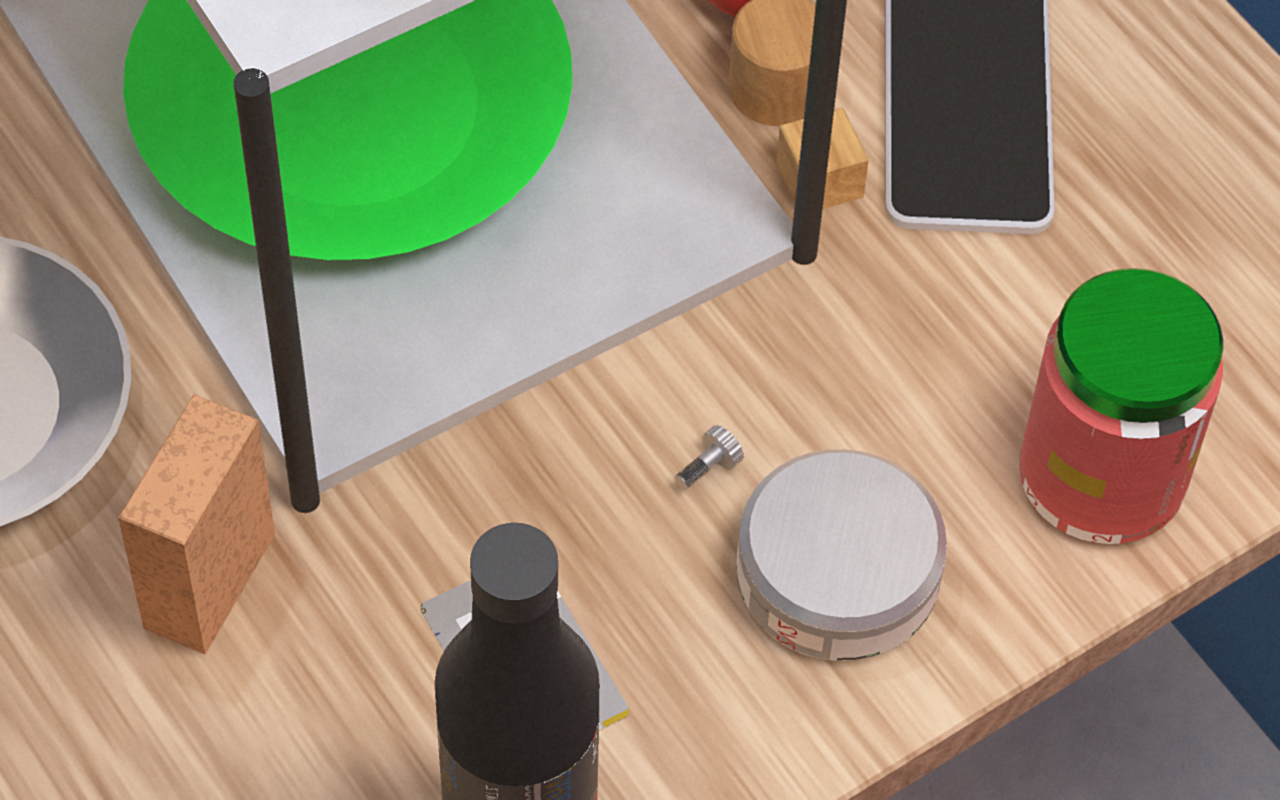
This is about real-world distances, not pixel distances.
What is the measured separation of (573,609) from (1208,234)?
339 mm

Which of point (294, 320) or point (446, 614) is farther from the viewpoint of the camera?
point (446, 614)

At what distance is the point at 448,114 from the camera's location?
150.5 cm

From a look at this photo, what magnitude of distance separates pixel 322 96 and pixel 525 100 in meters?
0.092

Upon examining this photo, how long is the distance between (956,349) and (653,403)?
0.443ft

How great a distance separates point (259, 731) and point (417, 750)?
0.065m

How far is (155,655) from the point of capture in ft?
4.521

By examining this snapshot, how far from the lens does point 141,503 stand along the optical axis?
4.286ft

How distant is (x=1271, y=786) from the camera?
2242mm

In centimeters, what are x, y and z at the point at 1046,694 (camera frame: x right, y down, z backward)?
(16.9, 12.3, -140.2)

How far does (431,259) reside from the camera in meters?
1.469

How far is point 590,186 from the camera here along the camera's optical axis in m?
1.491

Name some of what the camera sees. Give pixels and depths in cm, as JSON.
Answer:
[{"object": "bolt", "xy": [713, 455], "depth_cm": 141.7}, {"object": "can", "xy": [840, 554], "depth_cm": 136.9}]

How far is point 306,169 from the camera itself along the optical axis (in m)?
1.487

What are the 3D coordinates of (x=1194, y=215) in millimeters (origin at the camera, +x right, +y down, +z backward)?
(247, -82, -1503)

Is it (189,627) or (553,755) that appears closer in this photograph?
(553,755)

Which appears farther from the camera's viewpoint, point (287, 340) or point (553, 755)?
point (287, 340)

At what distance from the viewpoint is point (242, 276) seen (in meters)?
1.462
